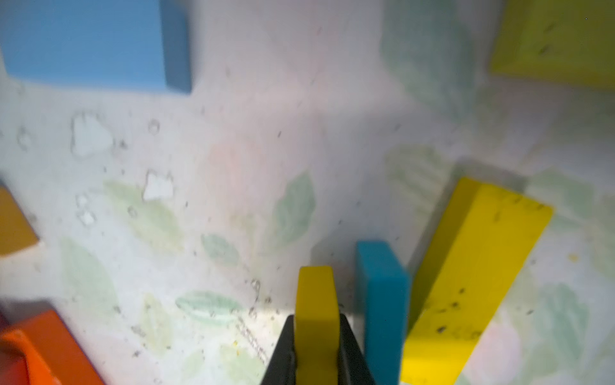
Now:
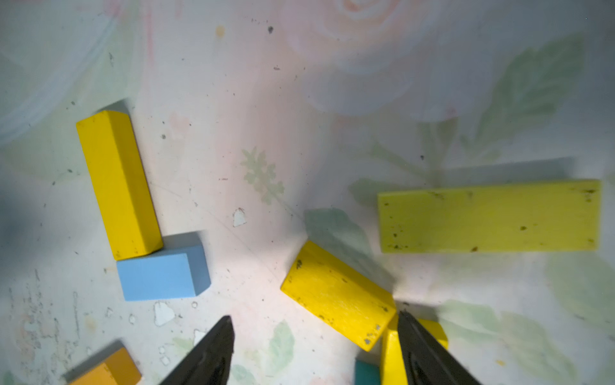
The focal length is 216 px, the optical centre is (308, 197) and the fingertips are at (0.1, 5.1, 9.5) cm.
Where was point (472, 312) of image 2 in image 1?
[569, 190]
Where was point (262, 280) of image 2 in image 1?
[286, 100]
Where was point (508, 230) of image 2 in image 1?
out of view
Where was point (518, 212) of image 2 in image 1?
out of view
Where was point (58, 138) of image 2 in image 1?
out of view
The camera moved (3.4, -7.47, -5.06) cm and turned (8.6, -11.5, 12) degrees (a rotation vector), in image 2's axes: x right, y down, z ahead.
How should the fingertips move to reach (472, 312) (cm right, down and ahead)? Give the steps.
In image 1: (569, 190)
Lens distortion: small
Without the rotation = (569, 190) rotated by (-8.6, 11.5, -12) degrees = (698, 148)
Shift in x = 698 - 472 = 226 px
Pixels from centre = 698 - 308 = 390 px
Depth = (focal length * move right - pixels from centre * move ahead) / shift = (216 * 3.4 - 390 * (-5.06)) / 226 = (734.4 - (-1973.4)) / 226 = 2707.8 / 226 = 12.0 cm
Right of the camera ≈ 9.2 cm
Down from the camera ≈ 5.9 cm
From the fingertips = (right, down, depth) - fingertips = (9.2, 5.9, 12.0) - (0.1, 5.1, 9.5) = (9.1, 0.8, 2.5) cm
Is that point where the fingertips would close? no
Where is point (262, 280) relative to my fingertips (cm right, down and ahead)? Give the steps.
In image 1: (286, 100)
Lens distortion: small
Without the rotation = (286, 100) rotated by (-8.6, 11.5, -12) degrees = (314, 139)
Shift in y = 139 - 280 = -141 px
Pixels from centre = 139 - 197 = -58 px
Depth = (focal length * move down - pixels from centre * move ahead) / shift = (216 * (-7.47) - (-58) * (-5.06)) / (-141) = (-1613.52 - 293.48) / (-141) = -1907 / (-141) = 13.5 cm
Right of the camera ≈ -2.9 cm
Down from the camera ≈ 4.8 cm
From the fingertips = (right, down, depth) - fingertips = (-2.9, 4.8, 13.5) - (0.1, 5.1, 9.5) = (-3.0, -0.3, 4.0) cm
Is that point where the fingertips would close? no
